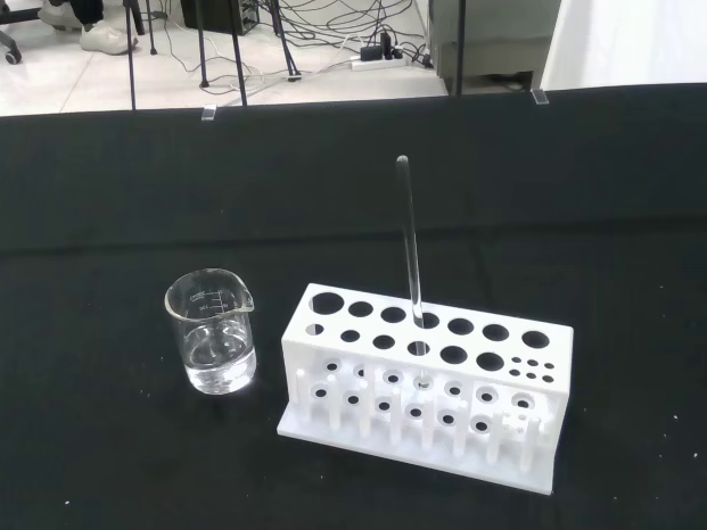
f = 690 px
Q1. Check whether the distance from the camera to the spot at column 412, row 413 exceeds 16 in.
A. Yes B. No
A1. A.

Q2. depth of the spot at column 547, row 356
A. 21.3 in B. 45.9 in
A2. A.

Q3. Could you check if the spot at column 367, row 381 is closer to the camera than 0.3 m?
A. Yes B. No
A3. B.

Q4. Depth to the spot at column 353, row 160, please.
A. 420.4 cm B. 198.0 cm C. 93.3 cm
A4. C.

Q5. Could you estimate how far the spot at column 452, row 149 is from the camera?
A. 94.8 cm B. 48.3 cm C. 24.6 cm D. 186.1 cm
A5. A.

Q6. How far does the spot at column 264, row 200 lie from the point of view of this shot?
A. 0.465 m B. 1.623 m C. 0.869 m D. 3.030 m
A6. C.

